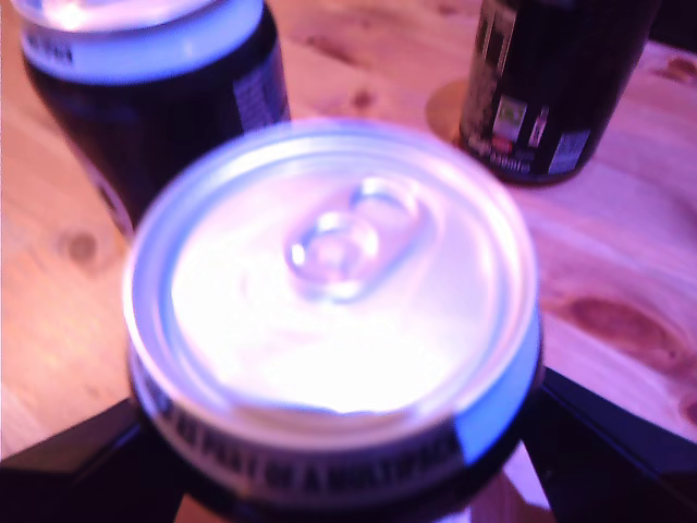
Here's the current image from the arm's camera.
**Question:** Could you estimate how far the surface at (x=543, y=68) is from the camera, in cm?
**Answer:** Around 18 centimetres.

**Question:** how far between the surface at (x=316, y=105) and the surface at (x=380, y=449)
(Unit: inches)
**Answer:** Around 9 inches.

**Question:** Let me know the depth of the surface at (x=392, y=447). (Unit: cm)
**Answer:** Around 6 centimetres.

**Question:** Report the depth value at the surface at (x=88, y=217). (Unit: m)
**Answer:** Around 0.22 metres.

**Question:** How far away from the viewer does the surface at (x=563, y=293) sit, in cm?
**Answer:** Around 20 centimetres.

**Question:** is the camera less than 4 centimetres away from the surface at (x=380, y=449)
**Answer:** Nope.

